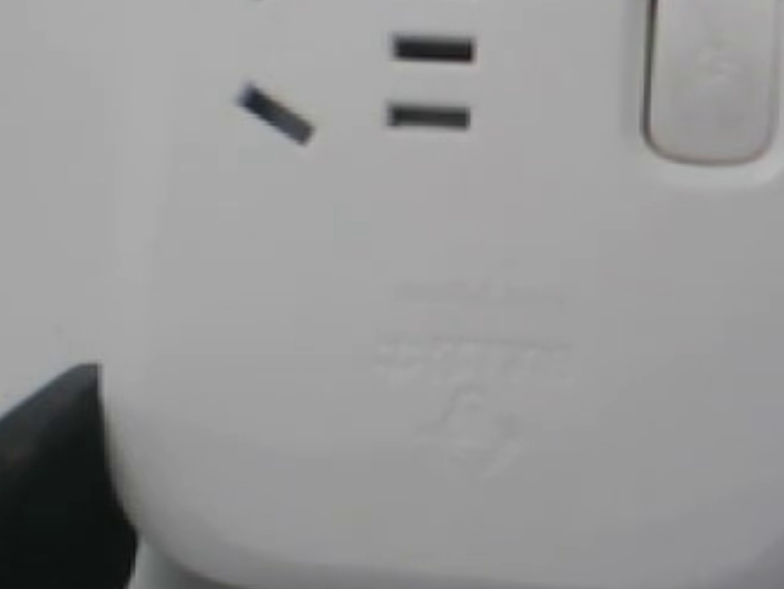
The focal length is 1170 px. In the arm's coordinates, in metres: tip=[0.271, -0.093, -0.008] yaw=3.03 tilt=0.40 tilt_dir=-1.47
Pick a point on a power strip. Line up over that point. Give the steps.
Power strip: at (509, 267)
Where the gripper would land: (496, 498)
Error right in the image ≈ 0.002 m
Error up in the image ≈ 0.024 m
Image right, in the arm's axes = (cos(yaw), sin(yaw)) = (cos(3.03), sin(3.03)) = (-0.994, 0.111)
Image up, in the arm's axes = (-sin(yaw), cos(yaw)) = (-0.111, -0.994)
Move = error right × image right + error up × image up = 0.002 × (-0.994, 0.111) + 0.024 × (-0.111, -0.994) = (-0.005, -0.024) m
Goal = tip + move = (0.271, -0.093) + (-0.005, -0.024) = (0.266, -0.117) m
Length of the move = √((-0.005)² + (-0.024)²) = 0.025 m
Lined up before the move (within 0.02 m)? 0.025 ≥ 0.02, so no
